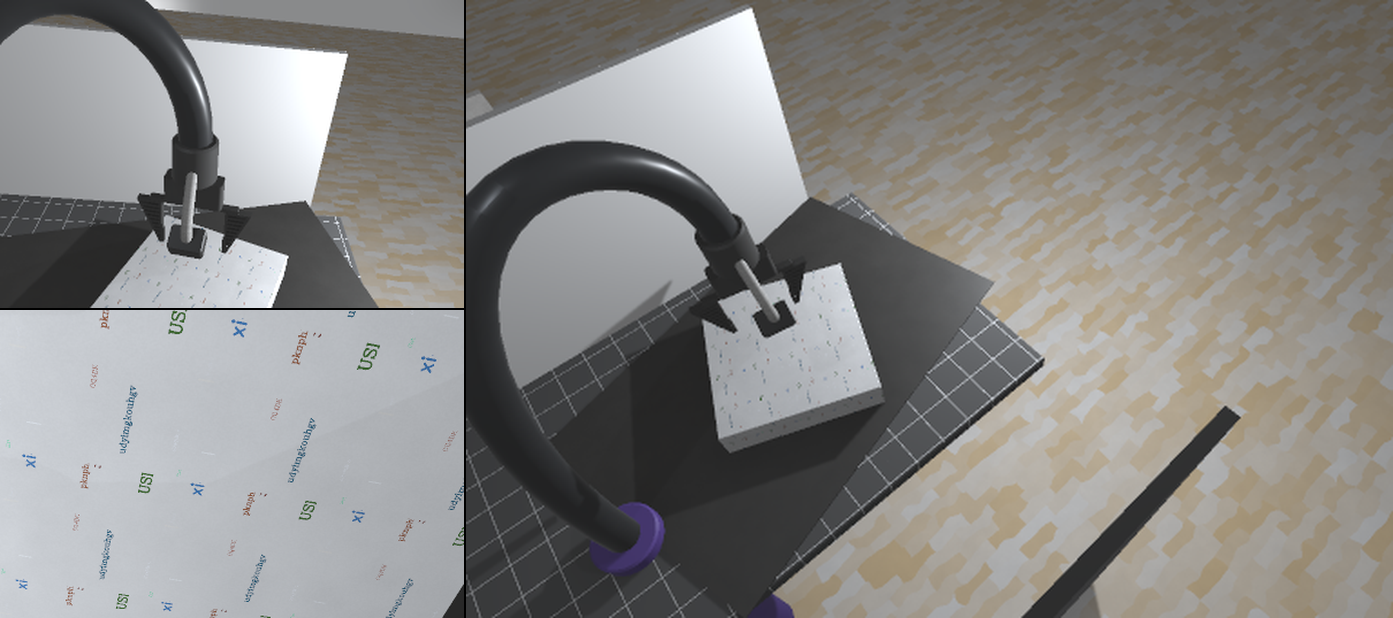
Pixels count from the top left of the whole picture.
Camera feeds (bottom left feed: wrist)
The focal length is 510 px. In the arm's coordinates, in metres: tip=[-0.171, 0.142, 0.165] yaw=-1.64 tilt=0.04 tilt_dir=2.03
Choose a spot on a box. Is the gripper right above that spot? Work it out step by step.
Box: at (171, 405)
Spot straight below the gripper: (207, 409)
Error right in the picture ≈ -0.011 m
Error up in the picture ≈ 0.001 m
Picture right, in the arm's axes = (cos(yaw), sin(yaw)) = (cos(-1.64), sin(-1.64)) = (-0.069, -0.998)
Picture up, in the arm's axes = (-sin(yaw), cos(yaw)) = (0.998, -0.069)
Move = error right × picture right + error up × picture up = -0.011 × (-0.069, -0.998) + 0.001 × (0.998, -0.069) = (0.002, 0.011) m
Target = tip + move = (-0.171, 0.142) + (0.002, 0.011) = (-0.169, 0.153) m
Length of the move = √(0.002² + 0.011²) = 0.011 m
Lined up (within 0.02 m)? 0.011 < 0.02, so yes
